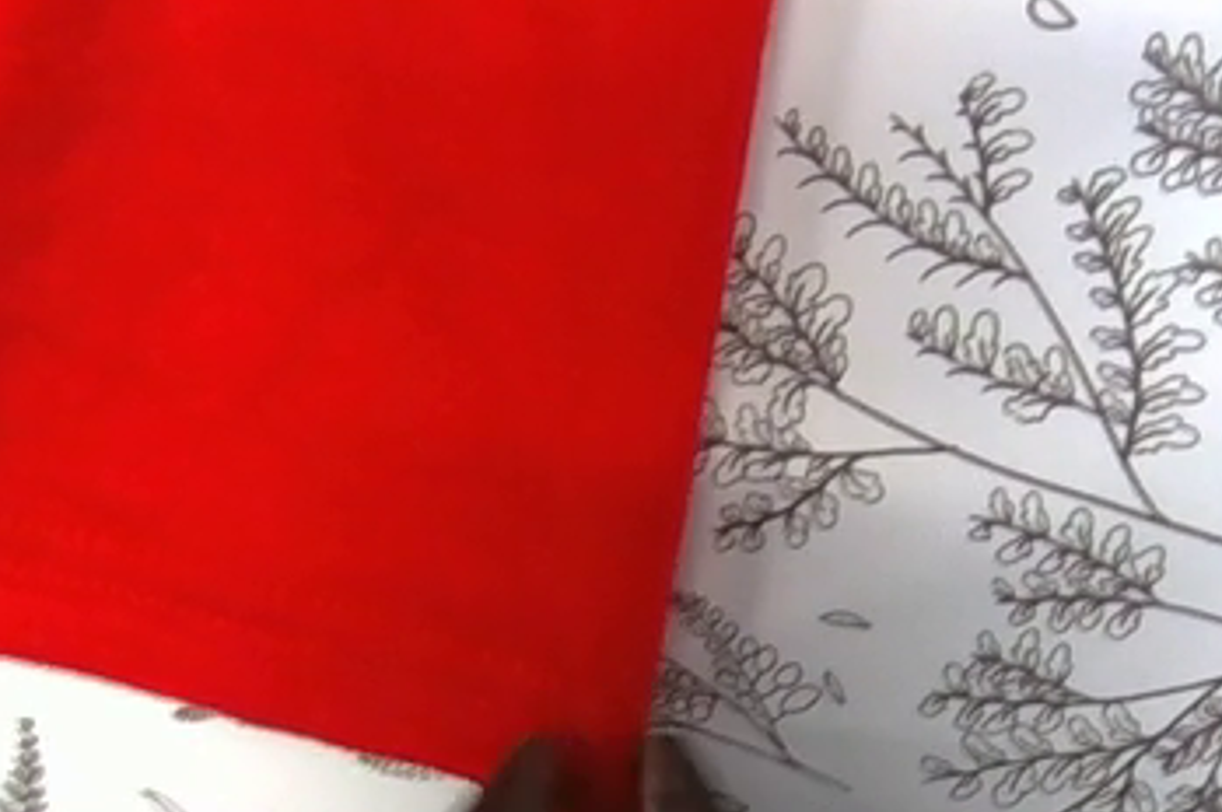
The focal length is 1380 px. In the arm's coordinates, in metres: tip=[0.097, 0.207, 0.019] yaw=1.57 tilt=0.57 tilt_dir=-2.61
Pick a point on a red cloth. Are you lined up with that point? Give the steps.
Red cloth: at (113, 201)
Where the gripper would land: (611, 748)
Error right in the picture ≈ -0.055 m
Error up in the picture ≈ 0.057 m
Picture right, in the arm's axes = (cos(yaw), sin(yaw)) = (cos(1.57), sin(1.57)) = (0.001, 1.000)
Picture up, in the arm's axes = (-sin(yaw), cos(yaw)) = (-1.000, 0.001)
Move = error right × picture right + error up × picture up = -0.055 × (0.001, 1.000) + 0.057 × (-1.000, 0.001) = (-0.057, -0.055) m
Target = tip + move = (0.097, 0.207) + (-0.057, -0.055) = (0.040, 0.152) m
Distance to move = √((-0.057)² + (-0.055)²) = 0.079 m
Lined up (within 0.02 m)? 0.079 ≥ 0.02, so no
